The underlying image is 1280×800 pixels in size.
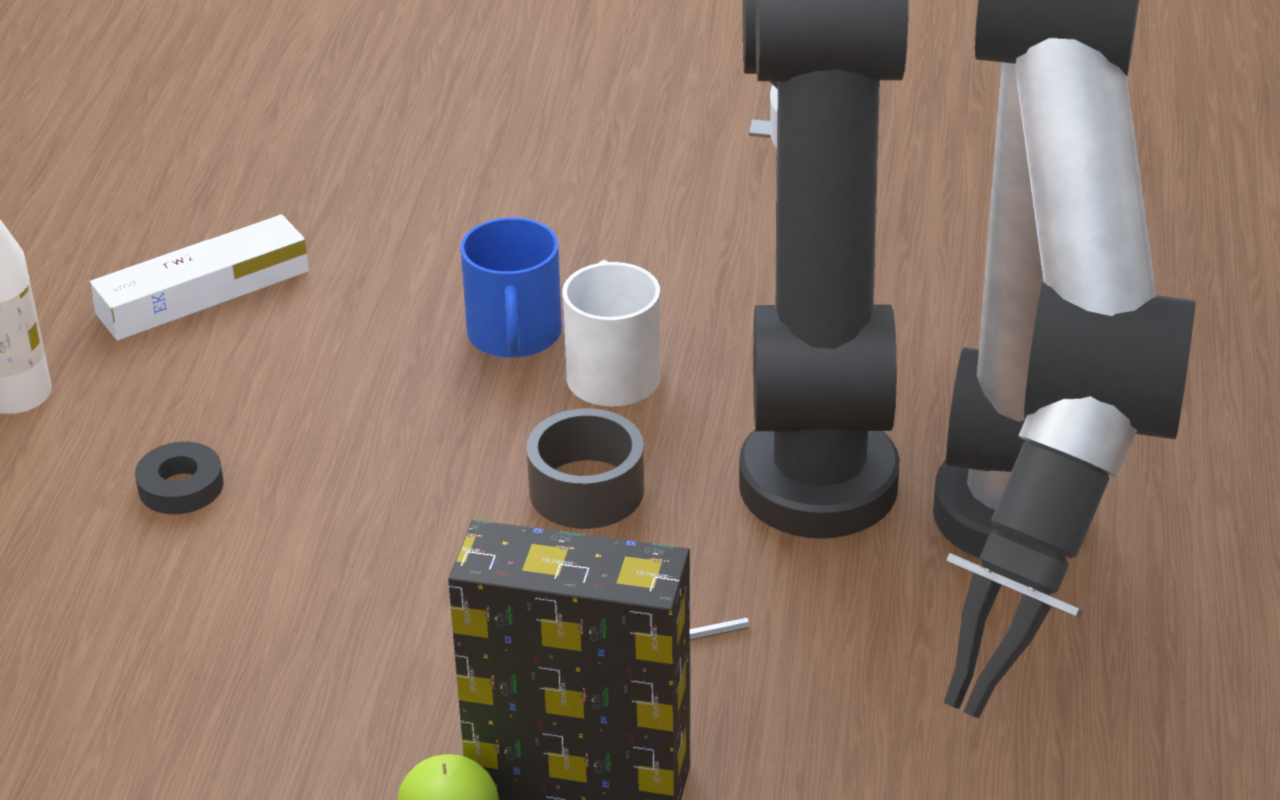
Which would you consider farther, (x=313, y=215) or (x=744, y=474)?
(x=313, y=215)

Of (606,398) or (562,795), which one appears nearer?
(562,795)

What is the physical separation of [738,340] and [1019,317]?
0.414 meters

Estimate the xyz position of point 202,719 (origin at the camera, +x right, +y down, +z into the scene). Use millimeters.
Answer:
(-321, 235, 1804)

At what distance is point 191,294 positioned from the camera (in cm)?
218.3

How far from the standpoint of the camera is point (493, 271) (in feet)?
6.839

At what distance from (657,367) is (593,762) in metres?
0.490

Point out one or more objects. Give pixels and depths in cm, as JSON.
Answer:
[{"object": "mug", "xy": [511, 287], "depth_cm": 208.5}]

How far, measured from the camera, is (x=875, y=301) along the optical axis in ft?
7.200

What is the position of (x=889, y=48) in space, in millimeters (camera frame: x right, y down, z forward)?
(180, -253, 1769)

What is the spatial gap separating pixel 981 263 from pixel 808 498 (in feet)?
1.332

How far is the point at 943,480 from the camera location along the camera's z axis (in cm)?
194.8

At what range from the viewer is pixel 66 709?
1814 millimetres

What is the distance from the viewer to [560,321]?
7.077 ft

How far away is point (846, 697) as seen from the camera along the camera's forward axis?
1.812 metres

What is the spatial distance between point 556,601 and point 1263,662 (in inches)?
22.58

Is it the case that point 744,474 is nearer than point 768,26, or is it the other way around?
point 768,26

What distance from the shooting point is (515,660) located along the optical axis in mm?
1643
